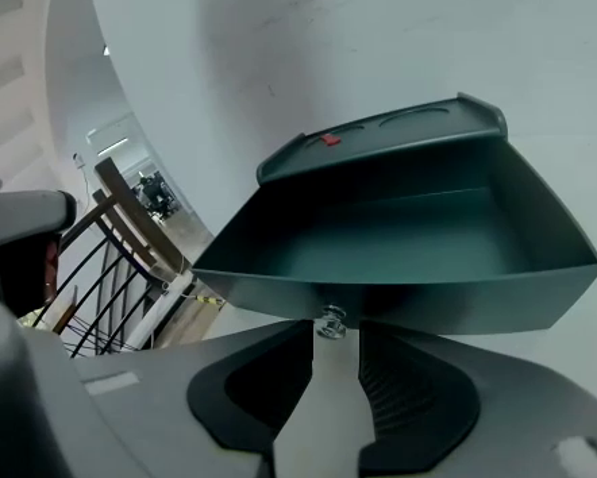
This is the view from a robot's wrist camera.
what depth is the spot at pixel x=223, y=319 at 22.6 cm
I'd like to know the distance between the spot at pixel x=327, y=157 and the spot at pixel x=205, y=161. 45.8 cm
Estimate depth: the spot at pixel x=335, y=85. 26.5 cm
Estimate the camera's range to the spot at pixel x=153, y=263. 254.6 cm
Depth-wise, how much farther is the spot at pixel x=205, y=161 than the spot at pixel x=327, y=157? 33.6 cm
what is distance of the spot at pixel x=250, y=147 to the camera 42.9 cm
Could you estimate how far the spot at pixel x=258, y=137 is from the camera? 39.9 cm
